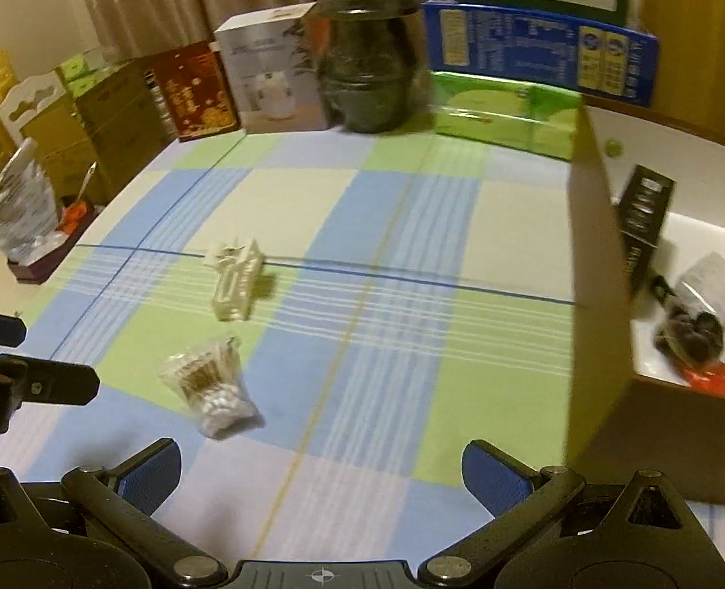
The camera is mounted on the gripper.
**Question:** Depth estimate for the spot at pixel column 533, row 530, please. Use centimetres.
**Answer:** Maybe 6.5 centimetres.

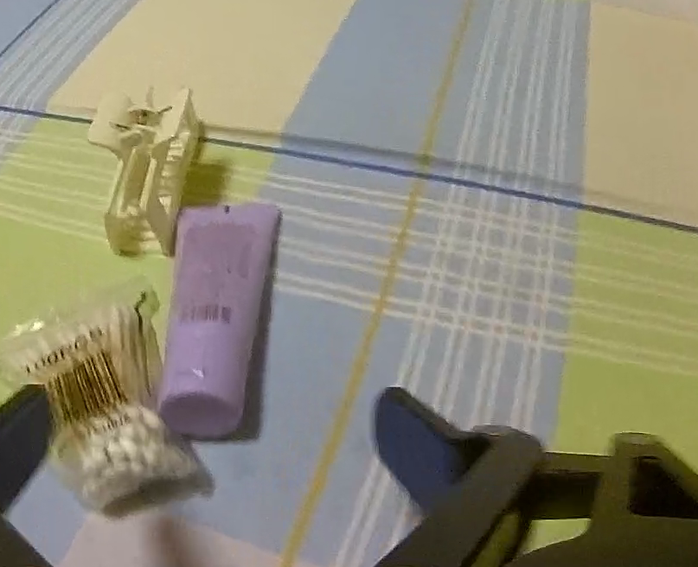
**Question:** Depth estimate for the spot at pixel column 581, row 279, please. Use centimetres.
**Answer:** Maybe 25.4 centimetres.

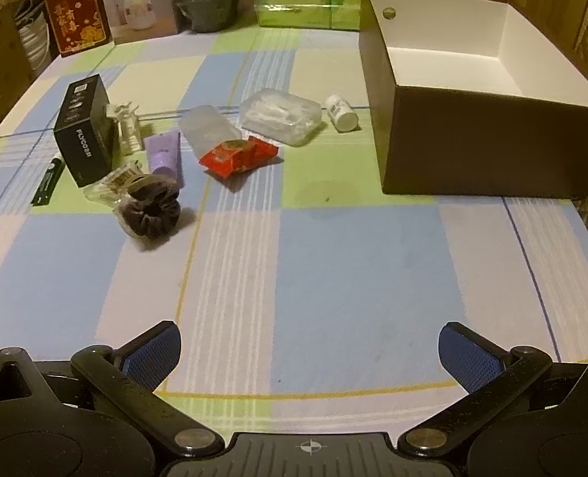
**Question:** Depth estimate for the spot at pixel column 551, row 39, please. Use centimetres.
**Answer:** Maybe 38.4 centimetres.

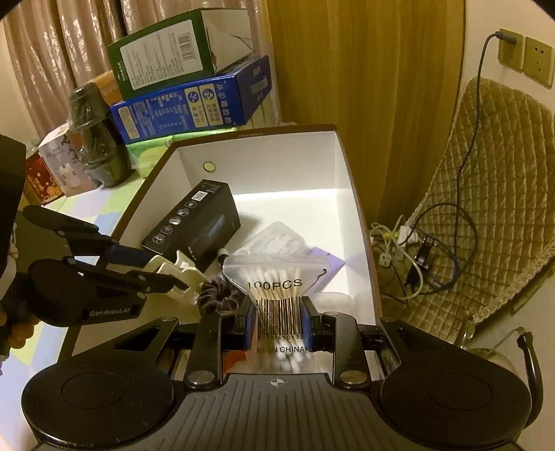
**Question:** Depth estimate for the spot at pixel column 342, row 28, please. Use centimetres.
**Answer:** Maybe 41.7 centimetres.

